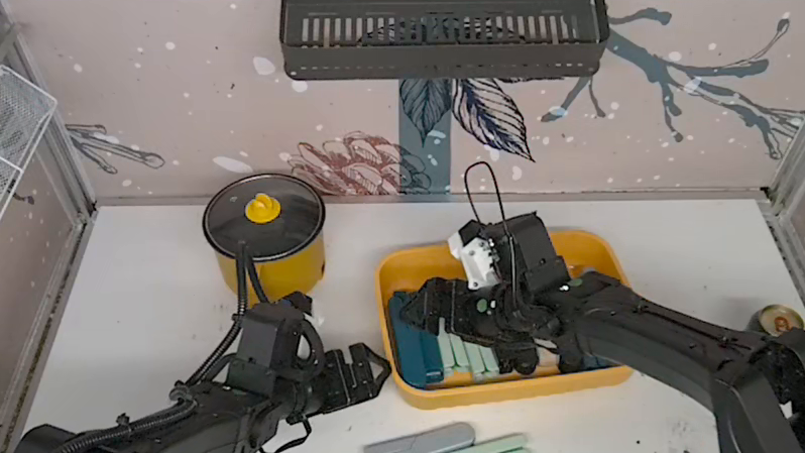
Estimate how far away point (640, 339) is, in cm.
63.9
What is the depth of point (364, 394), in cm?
83.6
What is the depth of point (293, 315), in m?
0.764
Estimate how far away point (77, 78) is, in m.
1.088
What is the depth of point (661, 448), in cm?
94.5
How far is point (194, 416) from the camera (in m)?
0.622
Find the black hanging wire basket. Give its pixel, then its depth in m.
(383, 24), 1.082 m
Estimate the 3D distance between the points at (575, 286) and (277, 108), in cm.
61.0
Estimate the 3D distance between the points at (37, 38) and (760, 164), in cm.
114.2
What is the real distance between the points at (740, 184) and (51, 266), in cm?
117.0
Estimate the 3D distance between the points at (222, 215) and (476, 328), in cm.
42.9
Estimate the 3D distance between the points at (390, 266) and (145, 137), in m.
0.465
